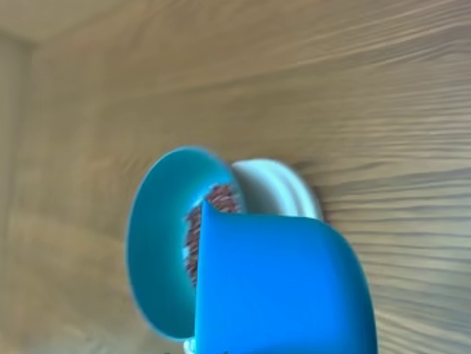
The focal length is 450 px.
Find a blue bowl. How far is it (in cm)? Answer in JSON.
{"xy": [188, 170], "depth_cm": 43.3}
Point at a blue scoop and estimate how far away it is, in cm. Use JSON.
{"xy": [283, 300], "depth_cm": 11.1}
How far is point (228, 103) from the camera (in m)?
0.509
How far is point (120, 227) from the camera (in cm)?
66.2
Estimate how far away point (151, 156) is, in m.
0.617
